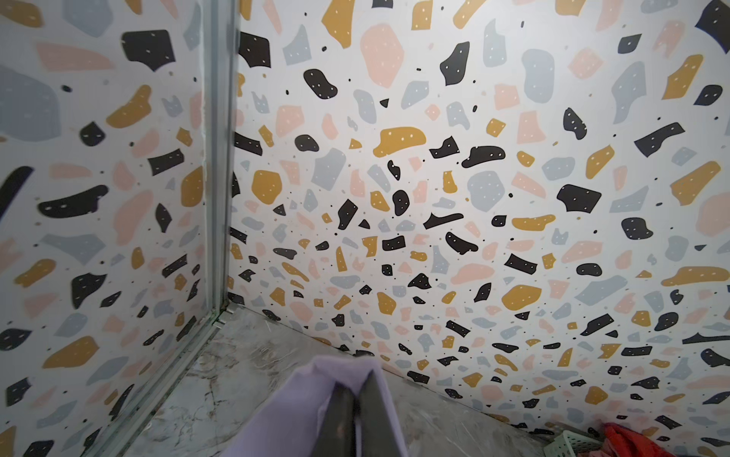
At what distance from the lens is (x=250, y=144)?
41.9cm

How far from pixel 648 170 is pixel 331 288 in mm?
526

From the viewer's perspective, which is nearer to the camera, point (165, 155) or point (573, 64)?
point (573, 64)

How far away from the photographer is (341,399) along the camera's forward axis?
0.08 metres

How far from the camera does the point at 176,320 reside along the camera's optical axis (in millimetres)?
517

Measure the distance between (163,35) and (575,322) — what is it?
739 mm

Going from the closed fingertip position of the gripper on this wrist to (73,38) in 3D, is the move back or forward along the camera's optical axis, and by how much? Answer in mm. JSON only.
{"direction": "forward", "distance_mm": 124}

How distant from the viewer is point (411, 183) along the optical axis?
404 millimetres

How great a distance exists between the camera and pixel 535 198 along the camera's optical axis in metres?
0.38

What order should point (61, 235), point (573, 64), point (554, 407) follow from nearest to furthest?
point (61, 235) → point (573, 64) → point (554, 407)

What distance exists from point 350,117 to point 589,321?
21.27 inches

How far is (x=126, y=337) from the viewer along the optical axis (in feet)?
1.32

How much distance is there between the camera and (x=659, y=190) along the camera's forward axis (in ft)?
1.13

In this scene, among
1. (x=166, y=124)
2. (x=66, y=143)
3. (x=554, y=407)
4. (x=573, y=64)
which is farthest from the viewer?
(x=554, y=407)

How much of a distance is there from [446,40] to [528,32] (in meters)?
0.09

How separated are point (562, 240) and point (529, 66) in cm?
24.8

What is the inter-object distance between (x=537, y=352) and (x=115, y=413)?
798 millimetres

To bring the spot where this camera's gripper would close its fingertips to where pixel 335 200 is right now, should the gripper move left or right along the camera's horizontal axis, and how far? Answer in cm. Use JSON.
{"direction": "left", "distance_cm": 4.3}

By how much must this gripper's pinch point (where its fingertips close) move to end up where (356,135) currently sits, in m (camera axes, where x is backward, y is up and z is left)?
(-0.287, 0.196, 0.005)

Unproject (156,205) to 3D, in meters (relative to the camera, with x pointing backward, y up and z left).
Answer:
(-0.362, 0.046, 0.289)

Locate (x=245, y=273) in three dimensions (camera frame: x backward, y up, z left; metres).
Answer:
(-0.580, -0.070, 0.259)

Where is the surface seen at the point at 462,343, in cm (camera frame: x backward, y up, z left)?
(-56.3, -21.3, -22.5)

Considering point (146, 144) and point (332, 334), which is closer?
point (146, 144)

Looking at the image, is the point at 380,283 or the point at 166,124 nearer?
the point at 166,124

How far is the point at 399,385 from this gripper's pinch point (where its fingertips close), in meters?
0.60

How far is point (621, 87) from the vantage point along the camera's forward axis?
0.981 feet

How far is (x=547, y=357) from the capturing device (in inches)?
20.99
